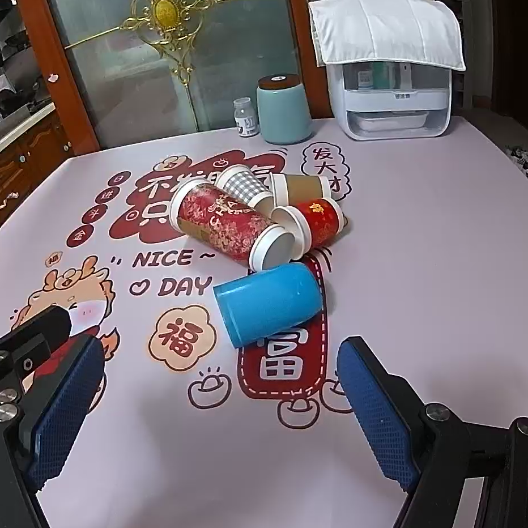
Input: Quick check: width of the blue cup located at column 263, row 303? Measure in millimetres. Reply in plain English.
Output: Somewhere near 64 mm.
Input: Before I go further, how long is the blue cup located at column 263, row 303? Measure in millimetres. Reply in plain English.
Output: Roughly 103 mm.
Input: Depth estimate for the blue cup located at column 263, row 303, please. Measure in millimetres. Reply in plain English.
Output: Approximately 342 mm.
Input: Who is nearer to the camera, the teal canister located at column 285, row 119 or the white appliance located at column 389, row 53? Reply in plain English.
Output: The white appliance.
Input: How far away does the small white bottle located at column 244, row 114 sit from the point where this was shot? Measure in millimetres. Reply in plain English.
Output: Estimated at 754 mm.
